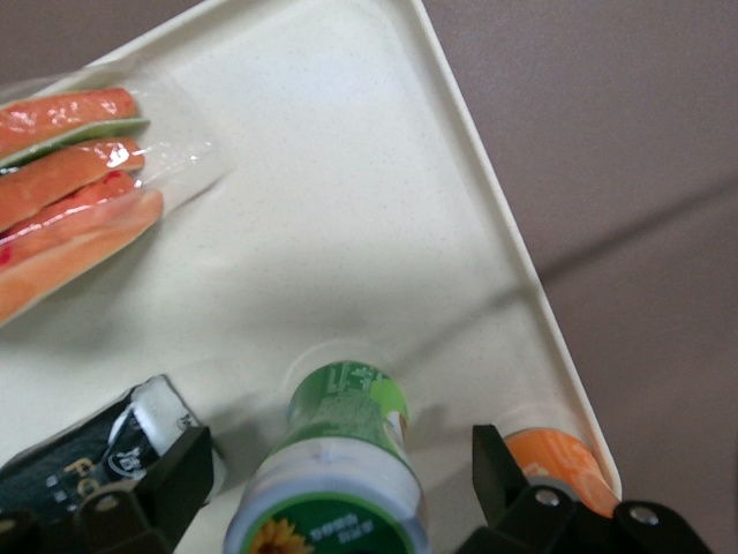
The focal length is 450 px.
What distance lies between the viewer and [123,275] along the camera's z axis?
0.604 ft

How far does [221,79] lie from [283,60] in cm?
2.5

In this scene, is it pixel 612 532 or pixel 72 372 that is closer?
pixel 612 532

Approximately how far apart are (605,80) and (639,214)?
54 mm

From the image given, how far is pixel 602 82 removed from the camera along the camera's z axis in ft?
0.557

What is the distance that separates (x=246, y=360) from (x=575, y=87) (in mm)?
173

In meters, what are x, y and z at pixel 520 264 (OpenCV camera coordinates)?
(0.060, -0.005, 0.181)

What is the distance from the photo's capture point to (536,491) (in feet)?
0.320

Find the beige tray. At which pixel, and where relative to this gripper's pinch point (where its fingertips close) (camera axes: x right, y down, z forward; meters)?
(346, 209), offset (-0.001, -0.081, 0.024)

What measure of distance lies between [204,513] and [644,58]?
26.6 cm

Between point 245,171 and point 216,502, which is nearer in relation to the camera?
point 245,171

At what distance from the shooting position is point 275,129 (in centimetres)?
17.3

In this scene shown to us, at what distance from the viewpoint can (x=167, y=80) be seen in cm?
17.0

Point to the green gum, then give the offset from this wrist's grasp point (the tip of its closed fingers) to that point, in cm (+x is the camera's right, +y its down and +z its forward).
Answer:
(346, 449), offset (0.3, -0.9, -4.1)

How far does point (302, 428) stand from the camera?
5.07 inches

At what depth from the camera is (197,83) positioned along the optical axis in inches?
6.72

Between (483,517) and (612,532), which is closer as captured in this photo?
(612,532)

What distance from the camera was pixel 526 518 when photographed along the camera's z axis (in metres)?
0.089

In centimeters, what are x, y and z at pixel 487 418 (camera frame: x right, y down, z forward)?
(4.9, 6.1, 19.3)
